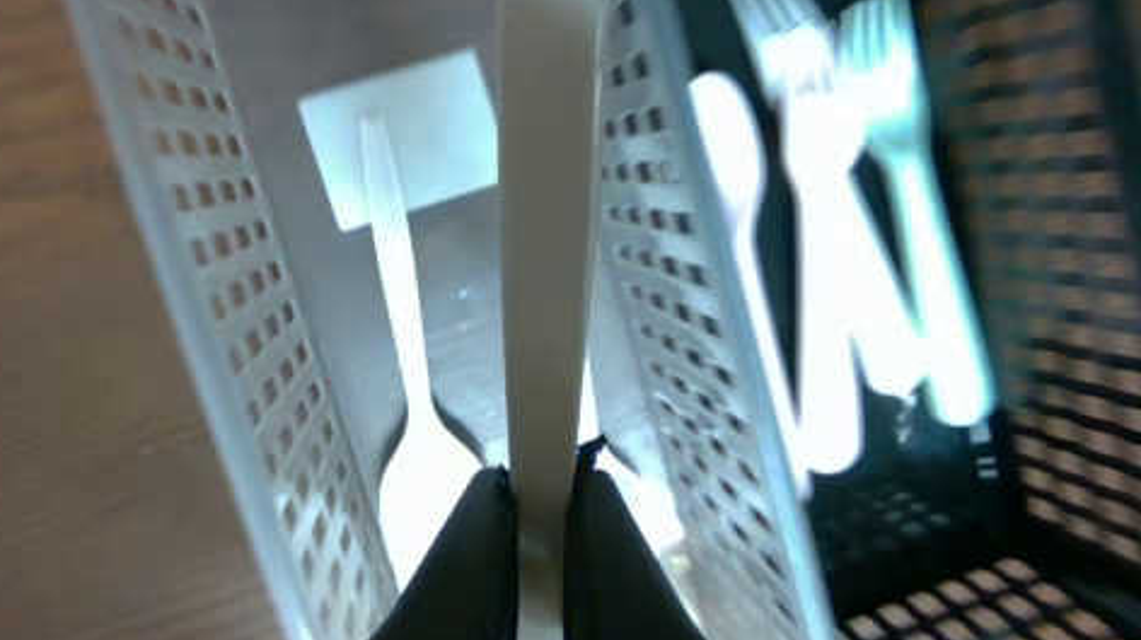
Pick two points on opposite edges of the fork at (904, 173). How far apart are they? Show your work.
Real size ≈ 15.6 cm
Opposite edges: (866, 1), (961, 425)
Apparent size = √((961 - 866)² + (425 - 1)²) = 435 px
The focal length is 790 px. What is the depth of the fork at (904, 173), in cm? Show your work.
Distance from the camera = focal length × real size / apparent size = 790 × 15.6 / 435 = 28.3 cm
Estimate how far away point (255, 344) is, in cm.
20.5
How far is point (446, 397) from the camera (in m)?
0.270
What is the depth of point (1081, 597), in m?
0.262
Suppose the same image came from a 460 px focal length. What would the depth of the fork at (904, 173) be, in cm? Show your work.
Distance from the camera = focal length × real size / apparent size = 460 × 15.6 / 435 = 16.5 cm
